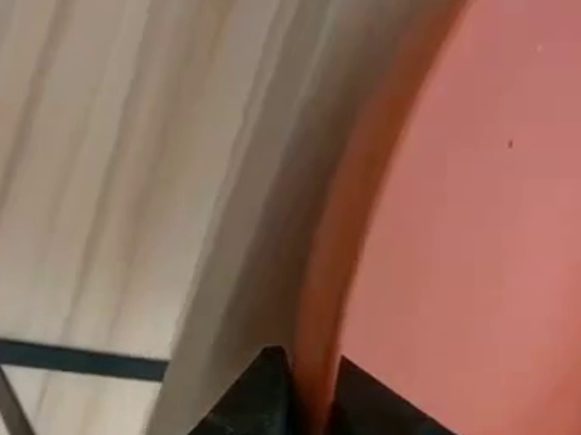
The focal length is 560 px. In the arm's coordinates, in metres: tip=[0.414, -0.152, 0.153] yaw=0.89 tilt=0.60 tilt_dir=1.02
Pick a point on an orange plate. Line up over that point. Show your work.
Orange plate: pixel (542, 286)
Going straight down, the gripper lands at: (65, 225)
Error right in the picture ≈ 0.086 m
Error up in the picture ≈ 0.000 m
Picture right, in the arm's axes = (cos(yaw), sin(yaw)) = (cos(0.89), sin(0.89)) = (0.629, 0.777)
Picture up, in the arm's axes = (-sin(yaw), cos(yaw)) = (-0.777, 0.629)
Move = error right · picture right + error up · picture up = 0.086 · (0.629, 0.777) + 0.000 · (-0.777, 0.629) = (0.054, 0.067) m
Goal = tip + move = (0.414, -0.152) + (0.054, 0.067) = (0.468, -0.085) m
Length of the move = √(0.054² + 0.067²) = 0.086 m
Lined up already (within 0.02 m)? 0.086 ≥ 0.02, so no
